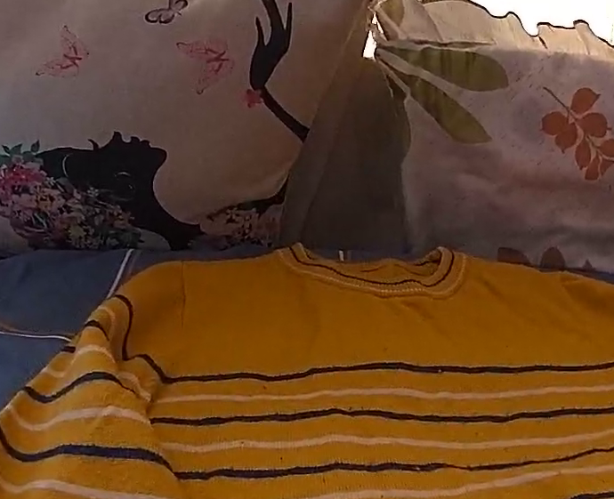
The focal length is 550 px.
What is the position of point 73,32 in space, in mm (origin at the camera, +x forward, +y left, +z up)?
(340, 155, 160)

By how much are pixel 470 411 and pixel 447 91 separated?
25.8 cm

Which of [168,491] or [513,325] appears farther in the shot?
[513,325]

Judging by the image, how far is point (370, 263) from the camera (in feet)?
1.46

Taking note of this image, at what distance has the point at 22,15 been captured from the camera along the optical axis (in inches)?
13.10

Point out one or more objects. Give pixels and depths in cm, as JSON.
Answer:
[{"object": "butterfly-print cushion", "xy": [112, 109], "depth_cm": 36.7}, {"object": "leaf-print pillow", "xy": [593, 136], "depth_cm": 42.9}]

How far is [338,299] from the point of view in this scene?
0.38m

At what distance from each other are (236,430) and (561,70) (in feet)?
1.27

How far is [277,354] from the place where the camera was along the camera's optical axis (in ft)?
1.10

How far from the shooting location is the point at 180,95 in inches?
14.56

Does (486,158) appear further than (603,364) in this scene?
Yes

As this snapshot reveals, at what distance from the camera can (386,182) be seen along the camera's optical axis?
51.5 cm

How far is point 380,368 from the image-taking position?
0.32 metres

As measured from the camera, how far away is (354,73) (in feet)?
1.54

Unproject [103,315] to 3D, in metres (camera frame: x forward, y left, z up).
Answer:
(0.297, 0.116, -0.036)

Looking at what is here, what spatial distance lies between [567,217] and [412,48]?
8.08 inches

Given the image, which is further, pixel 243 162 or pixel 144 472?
pixel 243 162

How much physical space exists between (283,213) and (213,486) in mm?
334
